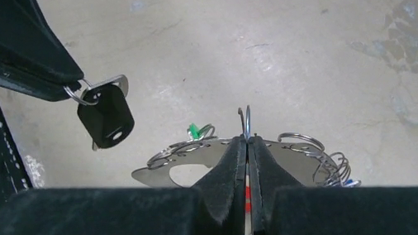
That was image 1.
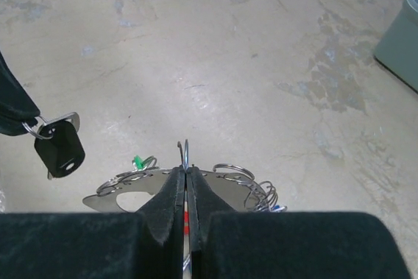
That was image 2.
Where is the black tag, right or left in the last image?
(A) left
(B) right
A
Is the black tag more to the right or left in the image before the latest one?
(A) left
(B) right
A
